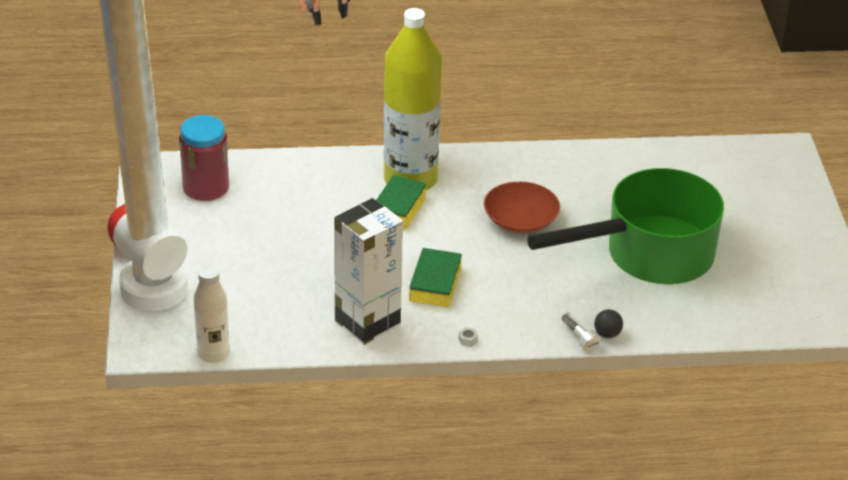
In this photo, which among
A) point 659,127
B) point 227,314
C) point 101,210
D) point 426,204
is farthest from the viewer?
point 659,127

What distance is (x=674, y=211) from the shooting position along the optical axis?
3.059 m

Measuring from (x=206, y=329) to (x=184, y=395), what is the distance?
4.216 ft

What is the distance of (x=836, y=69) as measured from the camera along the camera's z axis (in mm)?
4986

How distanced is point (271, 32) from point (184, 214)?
6.788 feet

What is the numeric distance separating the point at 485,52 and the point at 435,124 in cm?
199.4

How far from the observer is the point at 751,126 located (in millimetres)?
4784

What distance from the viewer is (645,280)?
9.679ft

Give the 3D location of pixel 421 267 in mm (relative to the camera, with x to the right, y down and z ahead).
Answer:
(-4, 41, 2916)

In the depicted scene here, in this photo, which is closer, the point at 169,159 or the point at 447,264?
the point at 447,264

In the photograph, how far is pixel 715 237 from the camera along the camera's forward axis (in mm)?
2936

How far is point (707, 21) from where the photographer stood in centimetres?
514.7

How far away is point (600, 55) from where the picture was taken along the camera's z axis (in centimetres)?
501.0

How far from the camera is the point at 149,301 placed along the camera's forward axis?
285.3cm

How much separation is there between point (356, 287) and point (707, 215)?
599 millimetres

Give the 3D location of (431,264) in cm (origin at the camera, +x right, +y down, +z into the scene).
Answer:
(1.1, 3.7, 292.2)

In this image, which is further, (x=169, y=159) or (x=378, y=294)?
(x=169, y=159)
